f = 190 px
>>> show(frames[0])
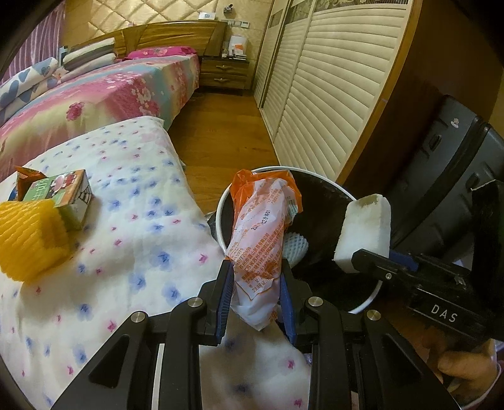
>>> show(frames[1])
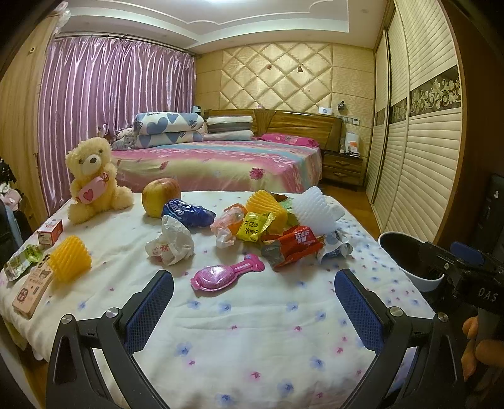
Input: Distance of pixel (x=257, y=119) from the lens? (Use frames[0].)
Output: 1494 millimeters.
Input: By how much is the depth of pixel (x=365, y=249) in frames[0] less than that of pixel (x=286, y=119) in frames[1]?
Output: 2315 millimeters.
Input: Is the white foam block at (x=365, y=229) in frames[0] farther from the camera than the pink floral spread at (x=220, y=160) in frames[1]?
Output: No.
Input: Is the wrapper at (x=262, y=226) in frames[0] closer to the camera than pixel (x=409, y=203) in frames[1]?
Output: Yes.
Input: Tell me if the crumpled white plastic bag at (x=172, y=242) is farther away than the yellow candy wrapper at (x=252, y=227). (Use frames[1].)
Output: No.
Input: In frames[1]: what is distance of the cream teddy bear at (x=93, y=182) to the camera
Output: 335 millimeters.
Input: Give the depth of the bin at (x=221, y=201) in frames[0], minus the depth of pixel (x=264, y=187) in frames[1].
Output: -605 millimeters.
